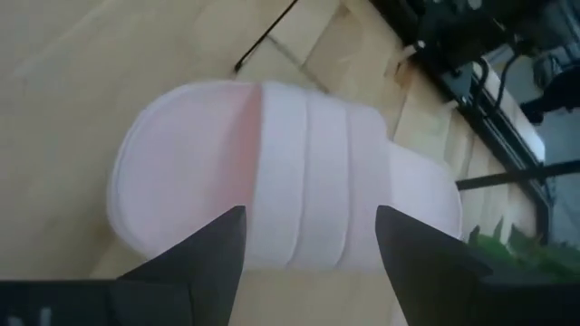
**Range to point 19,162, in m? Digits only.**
0.156

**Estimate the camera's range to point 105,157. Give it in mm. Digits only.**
179

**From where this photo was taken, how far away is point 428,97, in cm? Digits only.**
40.9

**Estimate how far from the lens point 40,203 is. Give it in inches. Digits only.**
6.2

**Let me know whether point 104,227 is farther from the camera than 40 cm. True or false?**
false

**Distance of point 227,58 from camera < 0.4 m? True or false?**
true

